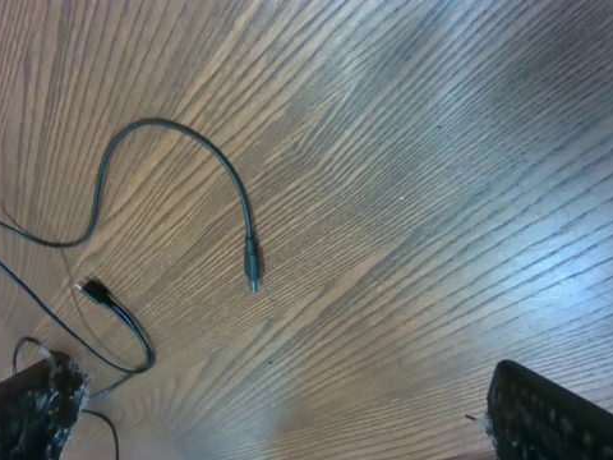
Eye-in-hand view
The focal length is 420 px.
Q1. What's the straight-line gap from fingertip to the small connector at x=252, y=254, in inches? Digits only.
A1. 9.0

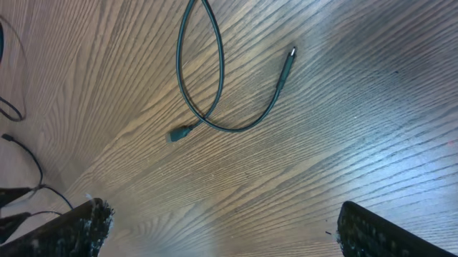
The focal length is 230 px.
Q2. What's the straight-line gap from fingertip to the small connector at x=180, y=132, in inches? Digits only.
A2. 9.0

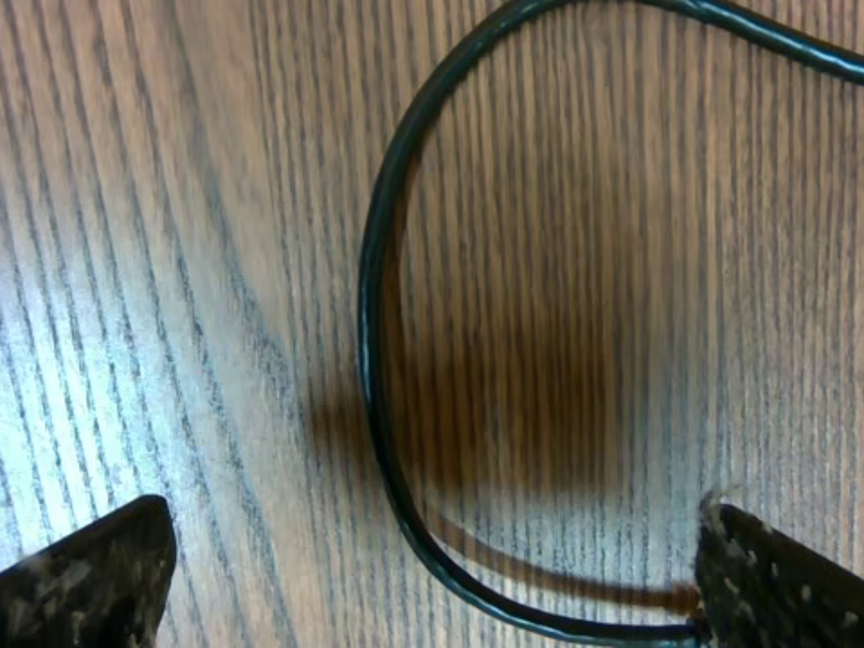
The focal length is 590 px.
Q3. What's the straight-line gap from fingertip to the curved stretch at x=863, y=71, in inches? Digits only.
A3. 4.8

